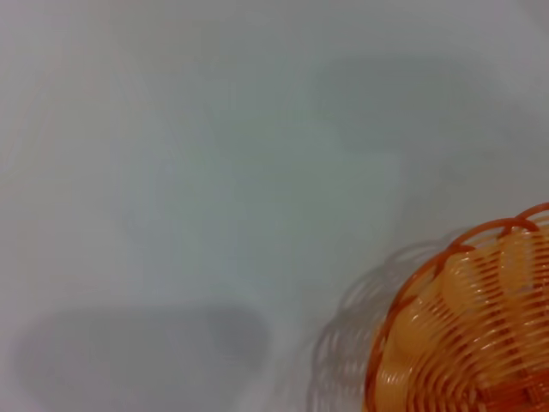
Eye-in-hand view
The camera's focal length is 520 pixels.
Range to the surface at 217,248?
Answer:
10.2 in.
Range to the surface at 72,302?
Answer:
9.5 in.
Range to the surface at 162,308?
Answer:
9.6 in.
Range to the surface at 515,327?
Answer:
9.4 in.
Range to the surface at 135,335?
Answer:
9.4 in.
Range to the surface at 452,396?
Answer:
9.0 in.
